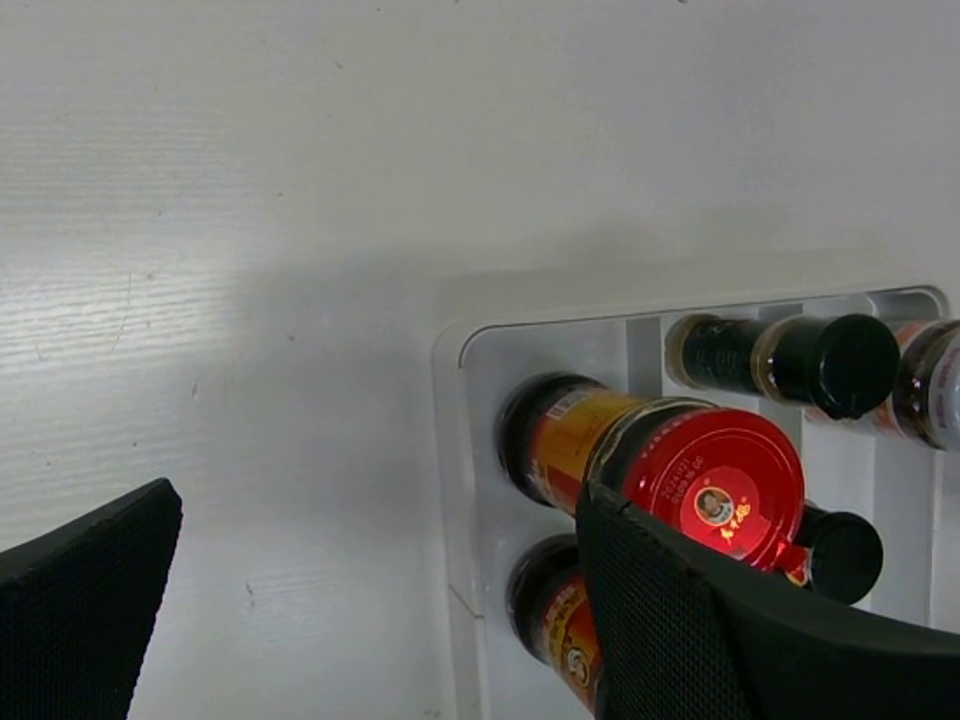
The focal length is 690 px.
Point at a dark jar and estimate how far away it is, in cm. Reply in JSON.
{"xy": [833, 364], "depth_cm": 26.3}
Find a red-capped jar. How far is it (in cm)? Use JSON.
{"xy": [709, 469], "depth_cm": 22.0}
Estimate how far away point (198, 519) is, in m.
0.33
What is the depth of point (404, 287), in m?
0.33
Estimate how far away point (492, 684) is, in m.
0.37
